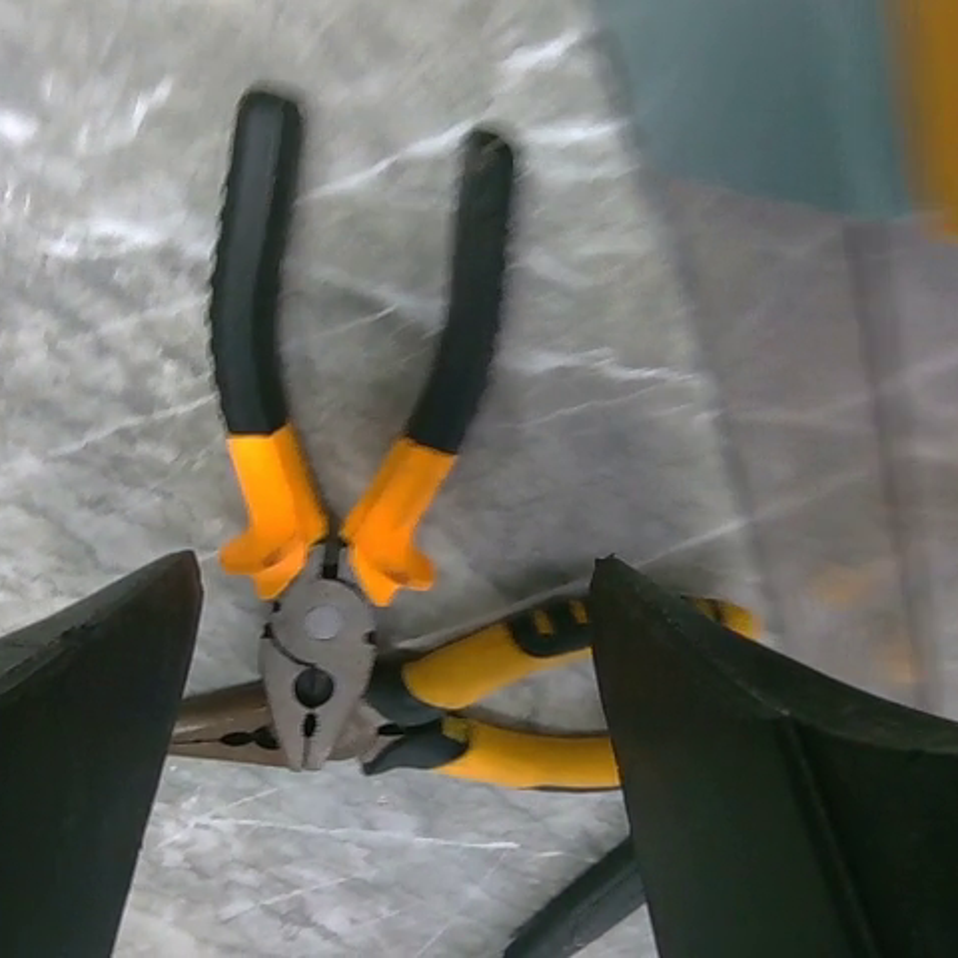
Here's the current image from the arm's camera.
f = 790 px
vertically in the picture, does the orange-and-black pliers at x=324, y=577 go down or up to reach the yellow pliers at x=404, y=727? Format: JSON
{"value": "down"}
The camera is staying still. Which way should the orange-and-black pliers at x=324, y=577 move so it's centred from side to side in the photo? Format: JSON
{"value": "right"}
